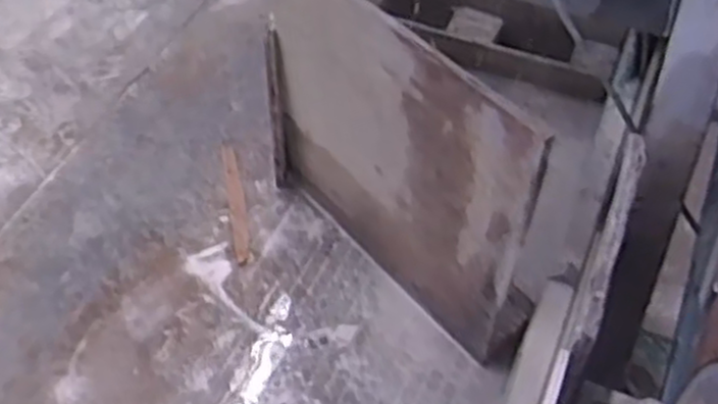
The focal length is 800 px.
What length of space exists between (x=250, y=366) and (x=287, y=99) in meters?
0.482

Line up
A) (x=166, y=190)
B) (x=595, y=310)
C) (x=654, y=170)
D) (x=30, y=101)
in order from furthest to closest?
(x=30, y=101)
(x=166, y=190)
(x=654, y=170)
(x=595, y=310)

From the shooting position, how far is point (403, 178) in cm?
126.9

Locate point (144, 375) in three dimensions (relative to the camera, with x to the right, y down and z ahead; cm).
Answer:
(-37.9, 30.7, 138.4)

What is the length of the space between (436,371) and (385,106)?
50.6 centimetres

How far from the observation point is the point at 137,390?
1365mm

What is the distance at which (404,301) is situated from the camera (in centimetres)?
150.4

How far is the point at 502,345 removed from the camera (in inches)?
53.18

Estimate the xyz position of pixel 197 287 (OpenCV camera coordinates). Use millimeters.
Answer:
(-309, 163, 1507)

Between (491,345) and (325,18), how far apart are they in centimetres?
60.3

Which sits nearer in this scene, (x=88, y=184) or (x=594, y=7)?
(x=594, y=7)

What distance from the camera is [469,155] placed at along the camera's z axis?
3.612ft

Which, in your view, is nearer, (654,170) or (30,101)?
(654,170)

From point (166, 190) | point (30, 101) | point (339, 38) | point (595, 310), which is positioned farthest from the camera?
point (30, 101)

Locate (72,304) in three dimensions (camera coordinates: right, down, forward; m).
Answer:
(-0.532, 0.191, 1.449)

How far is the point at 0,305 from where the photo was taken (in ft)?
4.681

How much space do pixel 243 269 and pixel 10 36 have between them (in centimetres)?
88.6

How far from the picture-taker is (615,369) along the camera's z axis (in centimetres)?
129.0

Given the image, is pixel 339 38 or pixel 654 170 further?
pixel 339 38

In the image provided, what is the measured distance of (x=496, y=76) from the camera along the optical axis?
6.062 ft

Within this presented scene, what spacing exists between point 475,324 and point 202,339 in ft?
1.601

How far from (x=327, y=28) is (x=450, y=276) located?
1.504 feet

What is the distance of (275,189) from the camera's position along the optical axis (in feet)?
5.449
